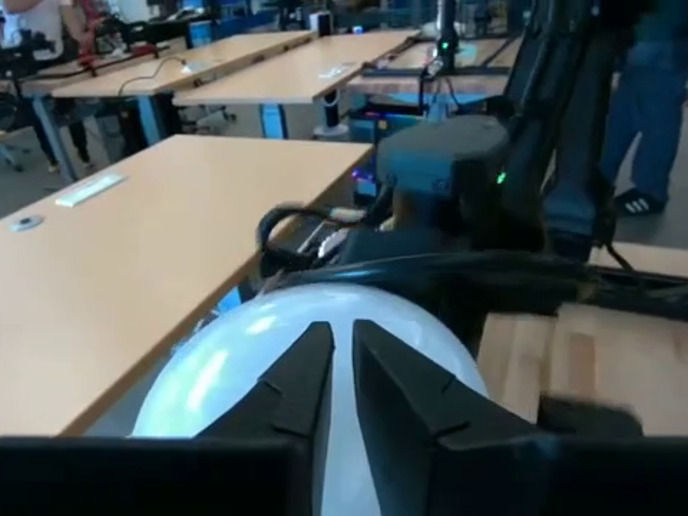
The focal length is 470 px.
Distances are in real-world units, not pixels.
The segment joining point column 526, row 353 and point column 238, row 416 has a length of 49.3 cm.
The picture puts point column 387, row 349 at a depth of 8.8 cm.
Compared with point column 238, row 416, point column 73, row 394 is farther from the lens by 46.2 cm.
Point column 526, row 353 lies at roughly 50.2 cm from the camera.
